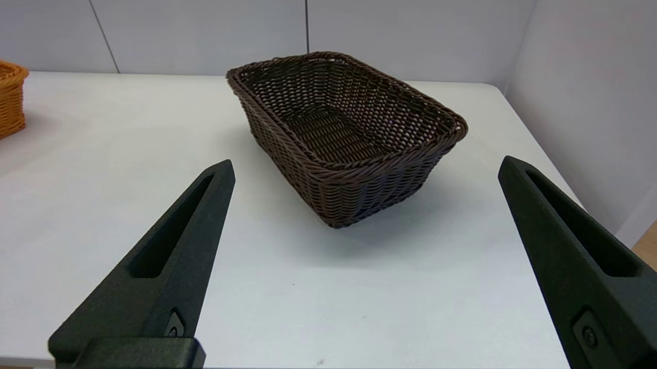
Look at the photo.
Input: Which is nearer to the camera, would you say: point (527,215) or point (377,18)?
Output: Point (527,215), I think.
Input: Find the depth of point (41,160). Use centimetres.
Output: 48.2 cm, roughly.
Input: How much more distant than point (250,331) is point (357,102) in centimetres?
Output: Roughly 22.9 cm.
Input: camera to point (115,193) distance pls
Use centimetres.
Output: 42.4 cm from the camera.
Input: Give me the depth of point (318,321). Use centimetres.
Output: Somewhere near 28.7 cm.
Input: Distance, point (357,102) to point (250,331) in centimetres?
Output: I'd say 34.8 cm.
Input: Please give distance of point (41,160) from point (318,321). Use centimetres.
Output: Approximately 45.8 cm.
